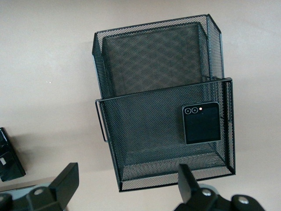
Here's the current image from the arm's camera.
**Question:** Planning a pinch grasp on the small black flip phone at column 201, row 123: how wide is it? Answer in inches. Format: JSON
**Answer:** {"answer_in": 2.7}

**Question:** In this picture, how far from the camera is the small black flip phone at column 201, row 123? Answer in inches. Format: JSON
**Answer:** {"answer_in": 13.1}

